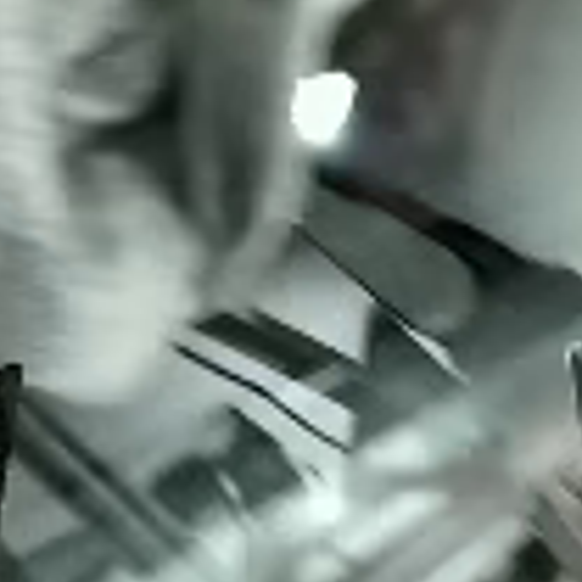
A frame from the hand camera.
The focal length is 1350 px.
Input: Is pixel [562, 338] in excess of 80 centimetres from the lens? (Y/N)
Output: N
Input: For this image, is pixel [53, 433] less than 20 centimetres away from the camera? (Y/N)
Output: N
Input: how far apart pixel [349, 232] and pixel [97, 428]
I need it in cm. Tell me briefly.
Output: Pixel [349, 232] and pixel [97, 428] sit about 9.1 centimetres from each other.
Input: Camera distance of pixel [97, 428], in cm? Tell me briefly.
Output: Pixel [97, 428] sits 31.8 centimetres from the camera.
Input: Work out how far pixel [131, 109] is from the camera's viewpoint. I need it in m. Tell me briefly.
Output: Pixel [131, 109] is at a depth of 0.260 metres.
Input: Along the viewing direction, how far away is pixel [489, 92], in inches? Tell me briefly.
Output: Pixel [489, 92] appears at a camera distance of 15.3 inches.
